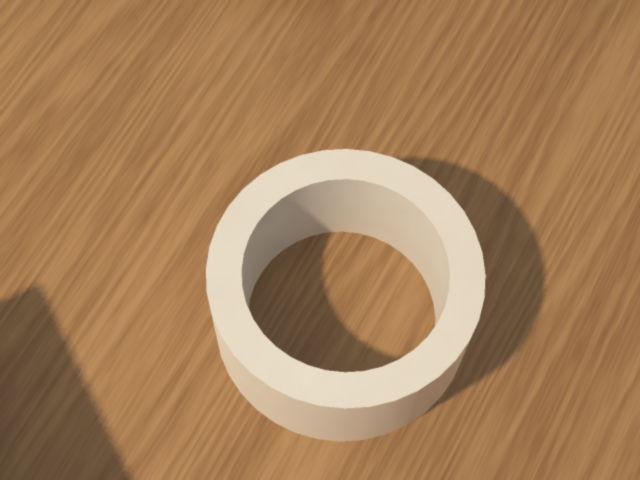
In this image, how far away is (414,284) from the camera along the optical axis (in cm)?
44.8

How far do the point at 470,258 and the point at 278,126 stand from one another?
120 mm

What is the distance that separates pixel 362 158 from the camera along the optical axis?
417mm

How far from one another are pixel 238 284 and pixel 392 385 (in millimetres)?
66

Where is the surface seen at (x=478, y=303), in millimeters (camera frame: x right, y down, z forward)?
(57, 23, 393)

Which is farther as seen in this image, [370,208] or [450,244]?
[370,208]

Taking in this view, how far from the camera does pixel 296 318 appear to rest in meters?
0.441

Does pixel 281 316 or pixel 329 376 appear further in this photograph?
pixel 281 316

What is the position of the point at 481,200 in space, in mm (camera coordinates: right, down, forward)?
(69, -17, 464)

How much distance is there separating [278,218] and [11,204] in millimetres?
120

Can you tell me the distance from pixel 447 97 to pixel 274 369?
166 mm

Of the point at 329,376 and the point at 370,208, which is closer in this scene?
the point at 329,376

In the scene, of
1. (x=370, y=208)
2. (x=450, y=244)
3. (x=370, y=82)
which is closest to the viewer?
(x=450, y=244)

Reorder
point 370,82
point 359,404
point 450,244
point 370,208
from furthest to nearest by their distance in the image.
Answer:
point 370,82
point 370,208
point 450,244
point 359,404

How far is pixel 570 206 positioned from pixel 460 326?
4.05 inches

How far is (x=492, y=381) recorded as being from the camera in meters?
0.431

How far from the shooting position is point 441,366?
1.259ft

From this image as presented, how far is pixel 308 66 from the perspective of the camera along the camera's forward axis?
490 millimetres

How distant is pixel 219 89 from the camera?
0.484 m

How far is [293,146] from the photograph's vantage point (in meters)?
0.473

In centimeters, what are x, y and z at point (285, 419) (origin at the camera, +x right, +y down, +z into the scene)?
(-1.3, 6.7, 41.1)

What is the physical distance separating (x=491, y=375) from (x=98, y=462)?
0.156 meters

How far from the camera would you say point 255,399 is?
1.352ft
